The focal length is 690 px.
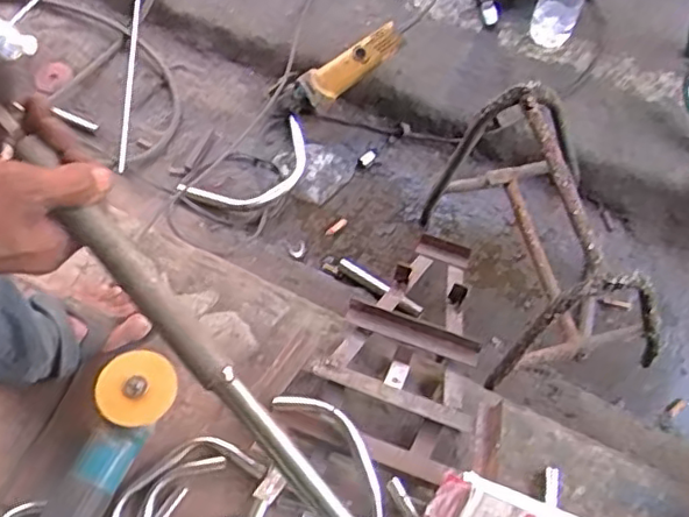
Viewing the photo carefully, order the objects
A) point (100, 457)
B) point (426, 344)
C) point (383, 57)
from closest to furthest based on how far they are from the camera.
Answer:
point (100, 457), point (426, 344), point (383, 57)

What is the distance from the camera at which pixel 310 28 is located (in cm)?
138.8

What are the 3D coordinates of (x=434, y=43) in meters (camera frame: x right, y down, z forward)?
(0.179, -0.426, 1.365)

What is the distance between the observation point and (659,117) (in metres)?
1.277

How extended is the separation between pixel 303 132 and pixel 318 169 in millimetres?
80

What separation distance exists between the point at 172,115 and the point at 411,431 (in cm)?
76.4

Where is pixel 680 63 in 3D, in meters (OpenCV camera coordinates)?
(0.644, -0.374, 1.320)

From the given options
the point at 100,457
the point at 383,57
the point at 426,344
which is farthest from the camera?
the point at 383,57

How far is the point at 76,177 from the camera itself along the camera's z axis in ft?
1.216

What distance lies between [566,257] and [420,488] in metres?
0.555

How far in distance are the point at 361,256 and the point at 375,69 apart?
1.211 feet

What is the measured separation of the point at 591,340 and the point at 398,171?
0.488m

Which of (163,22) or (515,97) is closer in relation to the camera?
(515,97)

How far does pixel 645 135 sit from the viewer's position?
4.156ft

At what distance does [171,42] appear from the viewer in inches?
54.64

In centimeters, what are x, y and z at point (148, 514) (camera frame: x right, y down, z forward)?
(-24.7, 32.2, 86.8)

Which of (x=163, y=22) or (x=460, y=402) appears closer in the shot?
(x=460, y=402)

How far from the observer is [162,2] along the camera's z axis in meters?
1.411

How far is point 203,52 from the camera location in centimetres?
138.8

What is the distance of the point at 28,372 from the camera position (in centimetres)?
86.4

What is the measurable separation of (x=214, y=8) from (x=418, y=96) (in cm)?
47.5

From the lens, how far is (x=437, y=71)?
1.345 meters

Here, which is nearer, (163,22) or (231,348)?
(231,348)
